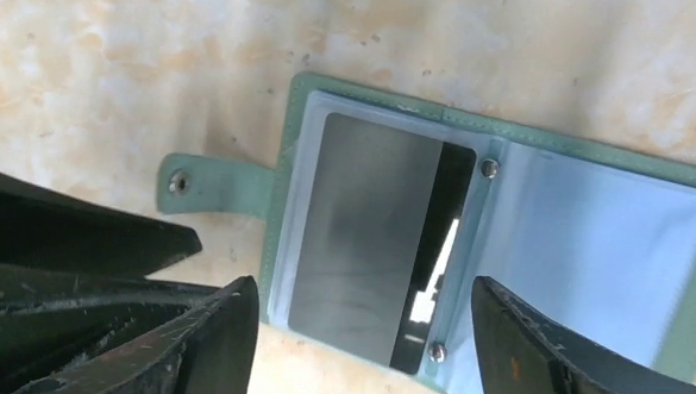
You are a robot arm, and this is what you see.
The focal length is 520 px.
Ranking the spot at (19, 161) and the card holder @ (612, 237) by distance from the camera, which comes out farther? Answer in a sentence. -> Checking the spot at (19, 161) against the card holder @ (612, 237), the farther from the camera turns out to be the spot at (19, 161).
How distant is the spot at (219, 38) from the card holder @ (612, 237), in centimeters? Answer in a sentence. -> The vector from the card holder @ (612, 237) to the spot at (219, 38) has a length of 16.2 centimetres.
40 centimetres: is the spot at (232, 250) farther than that from the camera? Yes or no? -> no
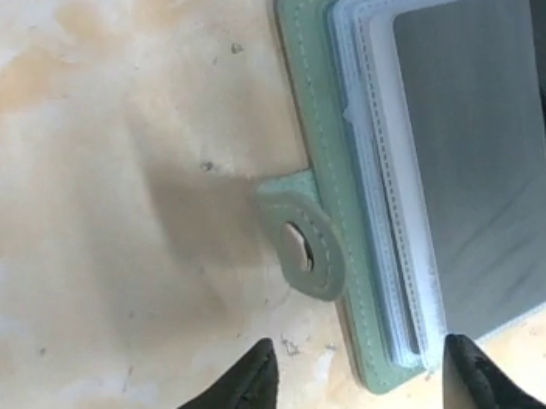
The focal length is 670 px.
Ranking the grey card @ (480, 157) and the spot at (36, 261) by distance from the camera, which comes out farther? Answer in a sentence. -> Checking the grey card @ (480, 157) against the spot at (36, 261), the farther from the camera turns out to be the grey card @ (480, 157).
How distant is the grey card @ (480, 157) from the spot at (190, 151), in centimeters? Answer in a sentence. -> The vector from the spot at (190, 151) to the grey card @ (480, 157) has a length of 7.2 centimetres.
6.9 centimetres: is the spot at (224, 318) farther than that from the camera? Yes or no? -> yes
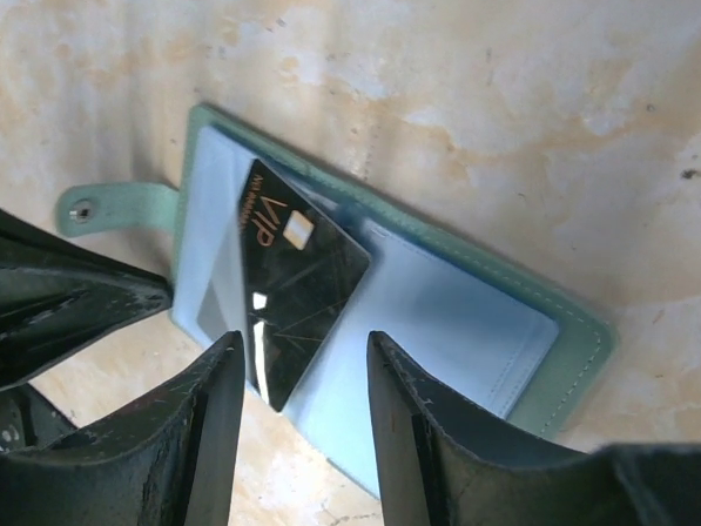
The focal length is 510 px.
Ranking the black card @ (290, 285) and the spot at (155, 505) by distance from the camera, which comes out farther? Answer in a sentence. -> Checking the black card @ (290, 285) against the spot at (155, 505), the farther from the camera turns out to be the black card @ (290, 285).
How distant is the spot at (148, 491) from the black card @ (290, 285), in centimeters? Answer in a sentence. -> The vector from the black card @ (290, 285) to the spot at (148, 491) has a length of 11.8 centimetres.
8 centimetres: is the spot at (148, 491) farther than that from the camera? Yes or no? -> no
